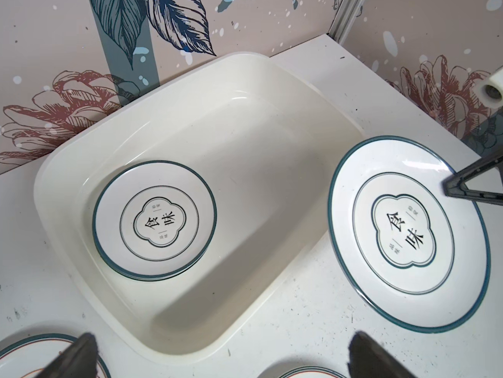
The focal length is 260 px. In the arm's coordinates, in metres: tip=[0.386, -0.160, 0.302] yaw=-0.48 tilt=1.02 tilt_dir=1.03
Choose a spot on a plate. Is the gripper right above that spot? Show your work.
Plate: at (410, 238)
Going straight down, the gripper lands at: (201, 360)
Gap right in the image ~ 0.204 m
Gap up in the image ~ 0.096 m
Image right, in the arm's axes = (cos(yaw), sin(yaw)) = (cos(-0.48), sin(-0.48)) = (0.887, -0.462)
Image up, in the arm's axes = (-sin(yaw), cos(yaw)) = (0.462, 0.887)
Move = gap right * image right + gap up * image up = 0.204 * (0.887, -0.462) + 0.096 * (0.462, 0.887) = (0.225, -0.009) m
New position = tip + move = (0.386, -0.160) + (0.225, -0.009) = (0.611, -0.169) m
Distance to move = sqrt(0.225**2 + (-0.009)**2) = 0.225 m
Lined up (within 0.02 m)? 0.225 >= 0.02, so no
